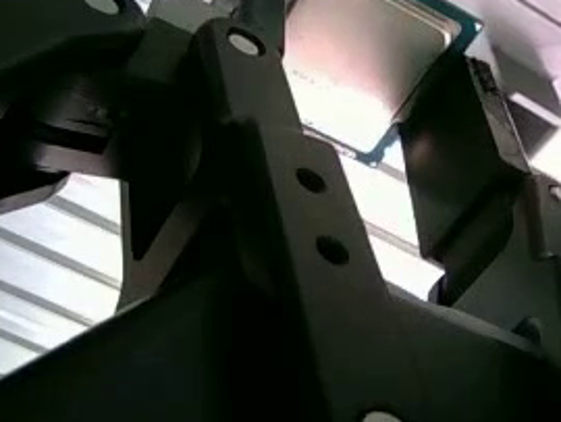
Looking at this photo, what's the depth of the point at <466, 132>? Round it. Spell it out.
fourteen centimetres
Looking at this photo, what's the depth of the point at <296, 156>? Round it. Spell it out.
nine centimetres
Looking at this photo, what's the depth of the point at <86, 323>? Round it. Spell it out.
fifty-three centimetres
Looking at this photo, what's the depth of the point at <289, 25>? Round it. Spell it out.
fifteen centimetres
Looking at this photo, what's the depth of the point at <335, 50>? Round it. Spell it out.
fifteen centimetres
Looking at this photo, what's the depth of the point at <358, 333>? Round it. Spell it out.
seven centimetres
